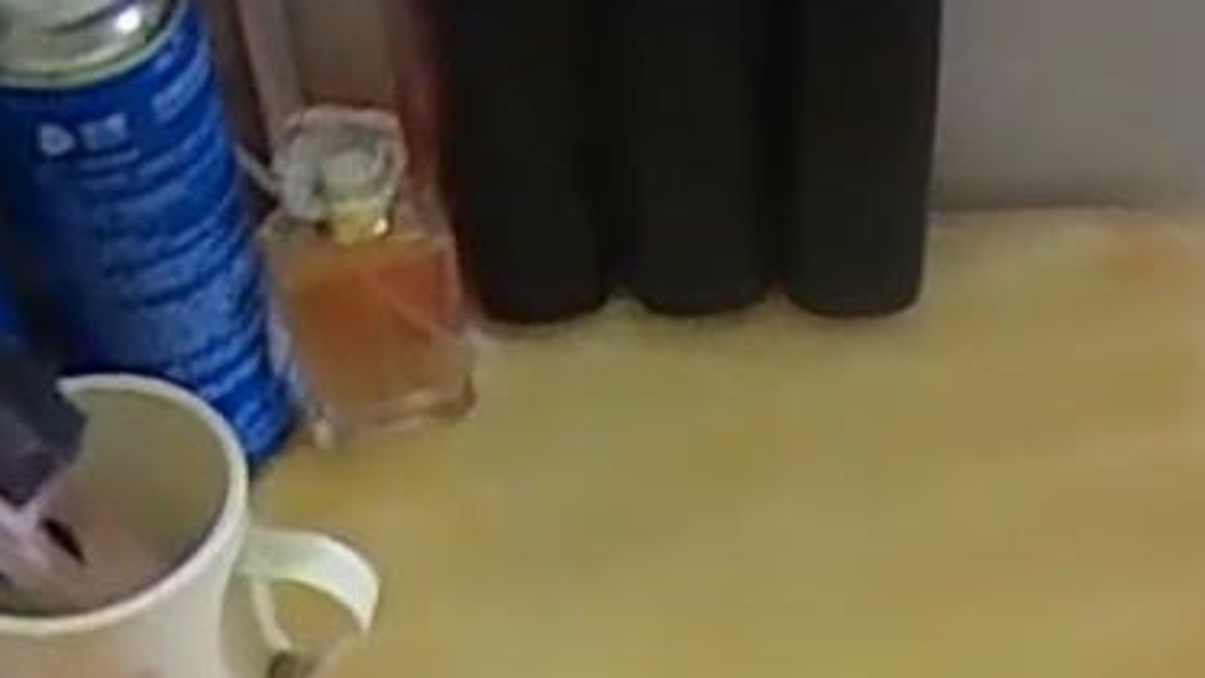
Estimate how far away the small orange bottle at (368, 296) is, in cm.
60.8
